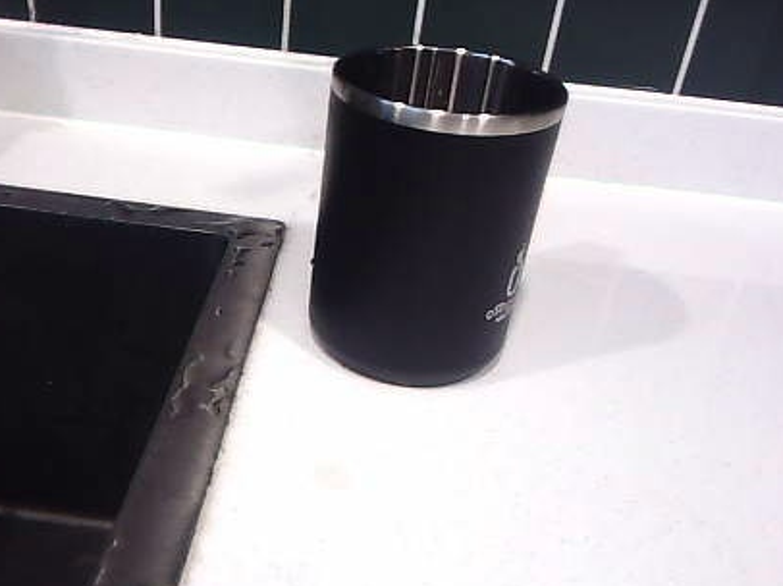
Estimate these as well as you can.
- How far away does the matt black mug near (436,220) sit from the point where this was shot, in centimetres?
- 30.3 centimetres
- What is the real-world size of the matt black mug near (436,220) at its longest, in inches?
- 5.3 inches
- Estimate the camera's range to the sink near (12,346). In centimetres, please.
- 48.0 centimetres
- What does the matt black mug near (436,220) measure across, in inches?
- 3.1 inches
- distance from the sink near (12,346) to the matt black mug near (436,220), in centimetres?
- 27.3 centimetres
